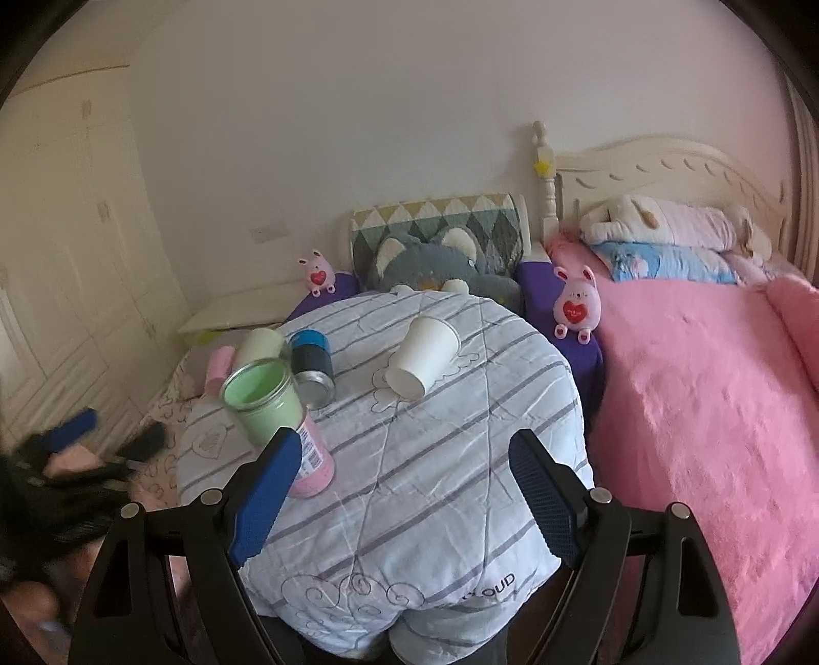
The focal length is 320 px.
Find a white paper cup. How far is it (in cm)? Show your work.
Location: (430, 345)
Edge pixels: (400, 396), (443, 321)
Size in the image = √((443 − 400)² + (396 − 321)²) = 86 px
Physical size ≈ 10.5 cm
Distance = focal length × physical size ÷ size in the image = 320 × 10.5 ÷ 86 = 39.1 cm
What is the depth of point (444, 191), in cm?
119.2
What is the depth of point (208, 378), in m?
0.412
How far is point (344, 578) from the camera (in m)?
0.208
